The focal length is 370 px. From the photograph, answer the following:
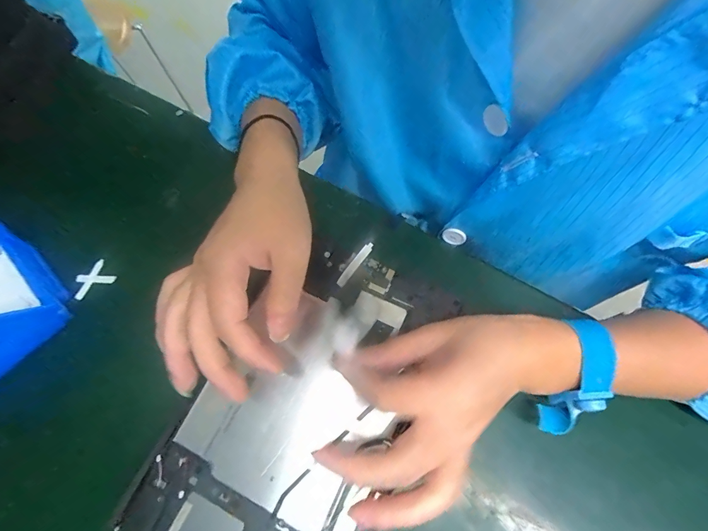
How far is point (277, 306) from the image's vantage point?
0.224m

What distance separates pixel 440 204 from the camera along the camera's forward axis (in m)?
0.304

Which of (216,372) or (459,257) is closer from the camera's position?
(216,372)

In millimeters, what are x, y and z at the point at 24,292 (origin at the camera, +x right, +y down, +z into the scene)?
(-271, 22, 305)

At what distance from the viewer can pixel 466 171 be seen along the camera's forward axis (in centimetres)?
26.8

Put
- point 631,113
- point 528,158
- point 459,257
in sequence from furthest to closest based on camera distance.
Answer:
point 459,257
point 528,158
point 631,113

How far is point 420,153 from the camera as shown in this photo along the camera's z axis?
284 mm

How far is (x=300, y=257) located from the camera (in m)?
0.235

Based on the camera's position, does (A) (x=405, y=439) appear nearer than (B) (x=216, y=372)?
Yes

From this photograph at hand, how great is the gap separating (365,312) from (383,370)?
73 mm

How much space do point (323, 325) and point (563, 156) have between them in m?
0.187

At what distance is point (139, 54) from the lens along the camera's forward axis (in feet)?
3.294

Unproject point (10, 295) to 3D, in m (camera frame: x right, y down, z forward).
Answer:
(-0.280, 0.024, 0.302)

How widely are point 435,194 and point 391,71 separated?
98 mm

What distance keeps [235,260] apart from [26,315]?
0.606 feet

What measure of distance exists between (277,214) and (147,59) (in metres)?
1.120

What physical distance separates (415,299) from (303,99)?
0.618 feet

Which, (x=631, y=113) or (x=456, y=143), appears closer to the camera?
(x=631, y=113)

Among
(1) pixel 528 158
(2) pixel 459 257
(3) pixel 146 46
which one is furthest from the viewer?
(3) pixel 146 46

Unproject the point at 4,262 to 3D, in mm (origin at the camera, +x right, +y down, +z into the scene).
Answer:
(-294, -3, 312)

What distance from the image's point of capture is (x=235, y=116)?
0.301 metres

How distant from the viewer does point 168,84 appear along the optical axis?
1.191m

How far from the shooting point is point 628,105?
170mm
